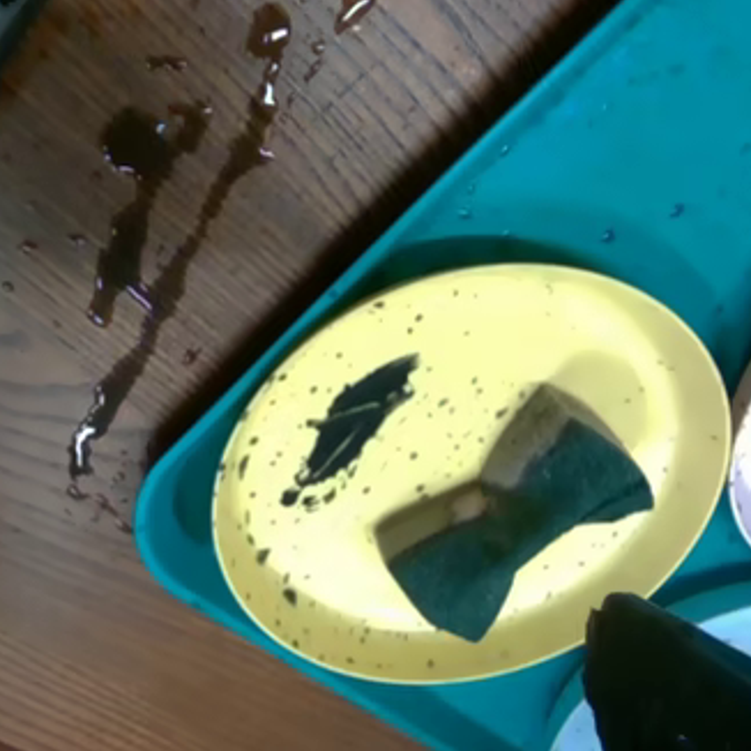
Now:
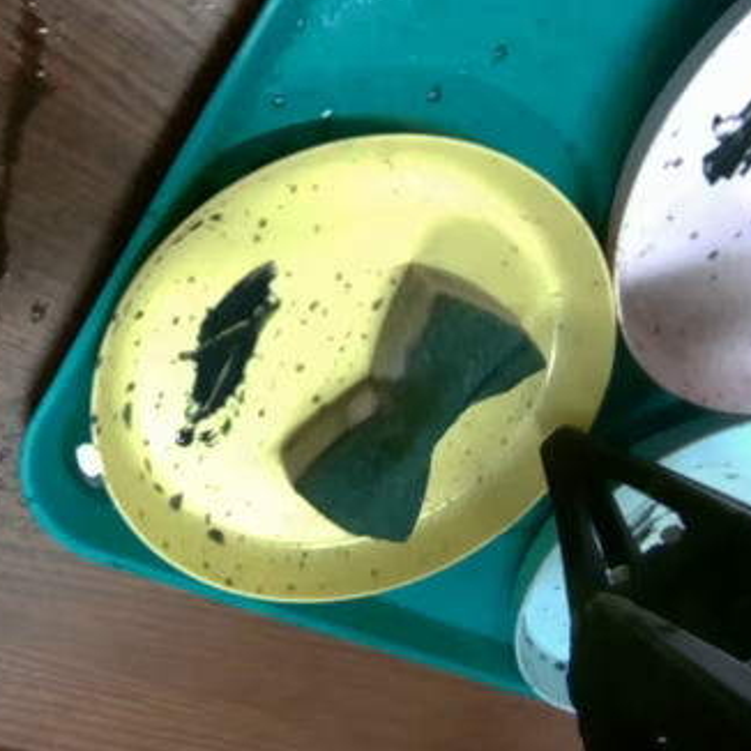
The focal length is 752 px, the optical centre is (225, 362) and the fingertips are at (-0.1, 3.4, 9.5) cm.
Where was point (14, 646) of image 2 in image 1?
[70, 660]
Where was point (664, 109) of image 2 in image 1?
out of view
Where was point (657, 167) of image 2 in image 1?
out of view
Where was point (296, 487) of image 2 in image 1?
[389, 568]
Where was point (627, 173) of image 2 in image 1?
out of view
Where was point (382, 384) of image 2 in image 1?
[492, 489]
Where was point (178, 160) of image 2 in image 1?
[370, 249]
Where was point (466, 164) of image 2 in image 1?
[620, 304]
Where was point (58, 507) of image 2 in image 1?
[160, 540]
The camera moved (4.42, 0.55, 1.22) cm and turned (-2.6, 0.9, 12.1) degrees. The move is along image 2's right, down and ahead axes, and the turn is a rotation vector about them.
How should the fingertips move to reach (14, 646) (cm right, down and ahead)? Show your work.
Same point in image 1: (70, 660)
Lens distortion: small
Corrected for the turn = (70, 660) rotated by (2.6, -0.9, -12.1) degrees = (122, 649)
Parallax in x = 122 - 14 = 108 px
Pixels from centre = 122 - 225 = -103 px
Depth = (focal length · move right - pixels from centre · move ahead) / parallax = (752 · 4.42 - (-103) · 1.22) / 108 = (3323.84 - (-125.66)) / 108 = 3449.5 / 108 = 31.9 cm
Right of the camera ≈ -9.0 cm
Down from the camera ≈ 12.2 cm
Offset = (right, down, depth) - fingertips = (-9.0, 12.2, 31.9) - (-0.1, 3.4, 9.5) = (-8.9, 8.8, 22.4) cm
Would closing now pinch that exact spot? no
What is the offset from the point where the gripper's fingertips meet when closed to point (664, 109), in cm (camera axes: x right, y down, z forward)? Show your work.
Same point in image 1: out of view, so can't triangulate
Estimated depth ≈ 22.6 cm
Right of the camera ≈ 13.4 cm
Down from the camera ≈ -7.7 cm
Offset = (right, down, depth) - fingertips = (13.4, -7.7, 22.6) - (-0.1, 3.4, 9.5) = (13.5, -11.1, 13.1) cm
Would closing now pinch that exact spot? no
